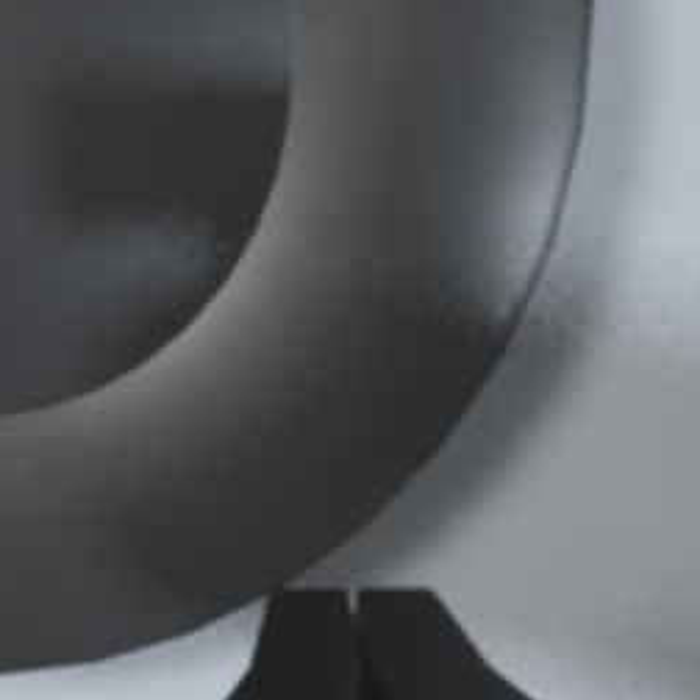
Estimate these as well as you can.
[INFO] camera proximity the spot at pixel 390,556 vs the plate at 1,101: the plate at 1,101
[INFO] sensor-to-spot at pixel 320,495 distance: 15.8 cm
[INFO] the spot at pixel 195,659 z distance from camera: 17.7 cm
[INFO] distance from camera to the spot at pixel 498,18: 14.8 cm
[INFO] distance camera to the spot at pixel 609,479: 17.7 cm
